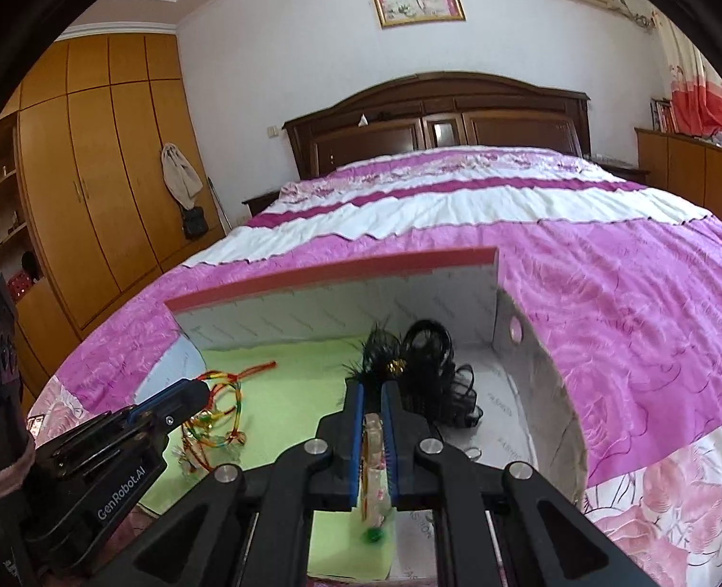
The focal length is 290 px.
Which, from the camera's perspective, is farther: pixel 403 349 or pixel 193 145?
pixel 193 145

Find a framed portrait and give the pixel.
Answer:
(419, 4)

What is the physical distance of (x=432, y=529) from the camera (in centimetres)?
10.4

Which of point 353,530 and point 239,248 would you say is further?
point 239,248

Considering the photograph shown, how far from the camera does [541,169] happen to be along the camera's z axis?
0.896m

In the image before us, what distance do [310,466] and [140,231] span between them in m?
2.154

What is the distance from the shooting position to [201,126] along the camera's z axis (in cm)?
189.0

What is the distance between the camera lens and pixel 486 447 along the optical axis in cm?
13.4

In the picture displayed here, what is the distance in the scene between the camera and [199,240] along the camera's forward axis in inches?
81.46

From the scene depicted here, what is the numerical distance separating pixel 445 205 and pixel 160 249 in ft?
6.499

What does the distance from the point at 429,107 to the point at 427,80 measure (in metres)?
0.185

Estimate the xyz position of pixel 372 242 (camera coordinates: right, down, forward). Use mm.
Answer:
(18, -79, 454)

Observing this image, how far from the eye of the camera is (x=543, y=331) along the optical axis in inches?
7.73

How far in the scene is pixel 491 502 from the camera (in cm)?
5.6

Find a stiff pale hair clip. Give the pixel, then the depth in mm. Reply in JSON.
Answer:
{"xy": [375, 462], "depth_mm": 98}

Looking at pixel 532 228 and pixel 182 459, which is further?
pixel 532 228

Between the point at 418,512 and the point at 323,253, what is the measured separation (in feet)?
1.251

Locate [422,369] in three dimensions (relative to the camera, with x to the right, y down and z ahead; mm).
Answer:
(33, 40, 150)

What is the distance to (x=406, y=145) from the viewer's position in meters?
1.605
